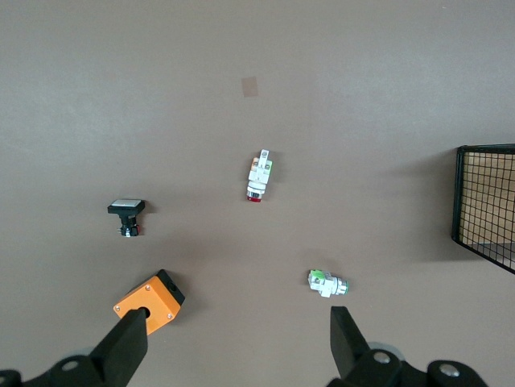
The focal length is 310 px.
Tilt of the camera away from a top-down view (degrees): 10 degrees
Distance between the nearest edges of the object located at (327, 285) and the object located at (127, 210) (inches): 12 inches
